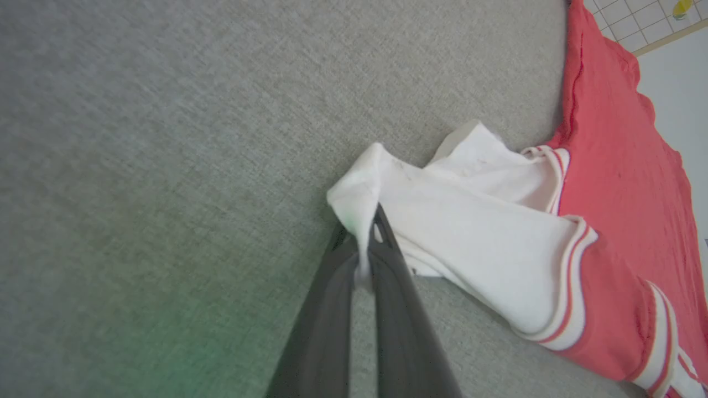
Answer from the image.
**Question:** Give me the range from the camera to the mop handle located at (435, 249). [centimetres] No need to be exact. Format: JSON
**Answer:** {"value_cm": null}

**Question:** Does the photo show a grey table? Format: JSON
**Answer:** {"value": true}

